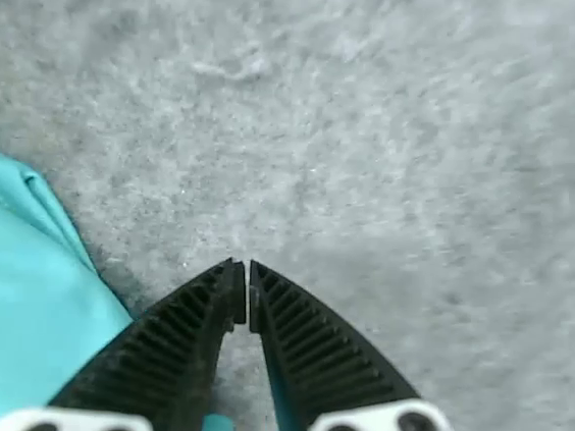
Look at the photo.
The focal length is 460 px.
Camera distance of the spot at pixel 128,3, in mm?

About 116 mm

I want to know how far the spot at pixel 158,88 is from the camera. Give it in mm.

About 124 mm

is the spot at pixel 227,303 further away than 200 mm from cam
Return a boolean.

False

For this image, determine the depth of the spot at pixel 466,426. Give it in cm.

About 17.9 cm

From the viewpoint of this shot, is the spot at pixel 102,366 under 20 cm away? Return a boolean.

True

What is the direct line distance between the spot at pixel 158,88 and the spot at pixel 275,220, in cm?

About 5.1 cm

